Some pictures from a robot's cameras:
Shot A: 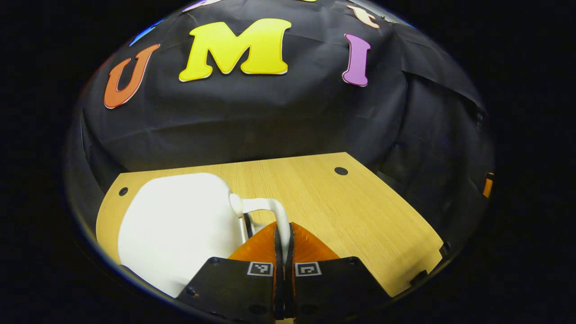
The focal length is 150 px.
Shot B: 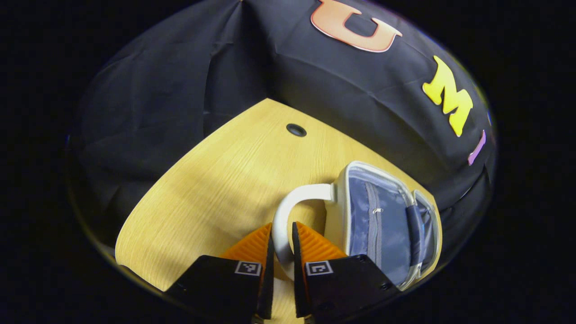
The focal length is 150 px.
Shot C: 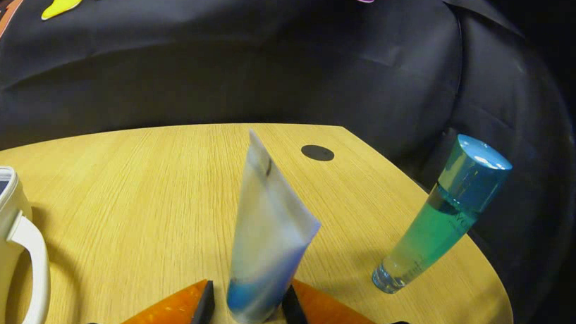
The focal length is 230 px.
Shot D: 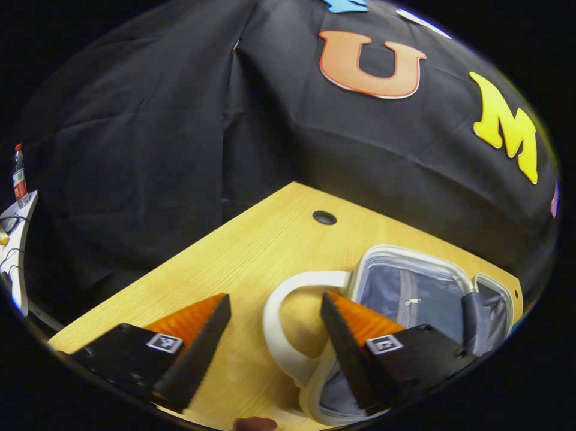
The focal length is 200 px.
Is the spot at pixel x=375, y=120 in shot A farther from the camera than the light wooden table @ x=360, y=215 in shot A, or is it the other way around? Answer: The spot at pixel x=375, y=120 in shot A is deeper.
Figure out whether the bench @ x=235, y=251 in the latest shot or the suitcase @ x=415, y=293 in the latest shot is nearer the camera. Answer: The suitcase.
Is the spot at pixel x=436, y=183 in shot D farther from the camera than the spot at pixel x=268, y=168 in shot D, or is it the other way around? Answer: The spot at pixel x=268, y=168 in shot D is the farther one.
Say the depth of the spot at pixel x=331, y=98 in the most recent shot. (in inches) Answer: The depth is 15.3 inches.
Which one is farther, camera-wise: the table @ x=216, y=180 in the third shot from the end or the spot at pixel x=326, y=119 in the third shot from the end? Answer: I think the spot at pixel x=326, y=119 in the third shot from the end.
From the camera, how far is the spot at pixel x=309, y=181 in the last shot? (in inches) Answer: 20.6 inches or so.
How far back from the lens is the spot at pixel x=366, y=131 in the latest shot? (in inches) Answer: Estimated at 15.5 inches.
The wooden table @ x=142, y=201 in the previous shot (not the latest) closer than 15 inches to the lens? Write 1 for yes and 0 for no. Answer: 1
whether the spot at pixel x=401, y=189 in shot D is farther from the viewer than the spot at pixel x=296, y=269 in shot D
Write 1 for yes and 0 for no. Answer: 1
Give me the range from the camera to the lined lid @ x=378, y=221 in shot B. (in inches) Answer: 6.5 inches.
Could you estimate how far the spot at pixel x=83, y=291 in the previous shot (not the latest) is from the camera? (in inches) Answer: 3.4 inches from the camera.
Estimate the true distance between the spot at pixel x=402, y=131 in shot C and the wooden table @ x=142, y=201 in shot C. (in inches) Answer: Around 24.9 inches, point to point.
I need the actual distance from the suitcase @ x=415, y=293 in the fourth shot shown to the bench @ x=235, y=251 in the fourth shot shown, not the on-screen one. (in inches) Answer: approx 9.8 inches
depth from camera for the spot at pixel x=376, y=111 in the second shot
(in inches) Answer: That's 14.2 inches.
